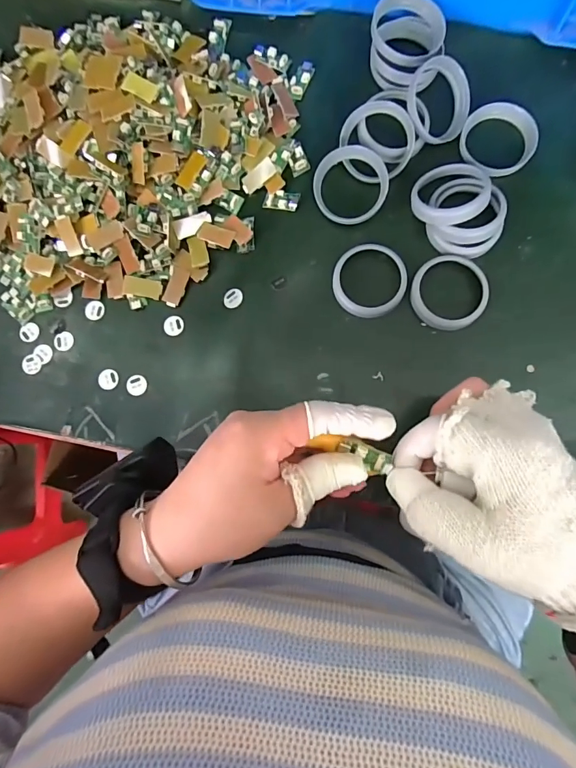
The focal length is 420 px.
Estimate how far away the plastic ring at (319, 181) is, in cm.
34.6
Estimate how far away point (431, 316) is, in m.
0.34
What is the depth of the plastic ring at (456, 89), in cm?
33.7
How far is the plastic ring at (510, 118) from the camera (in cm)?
34.2
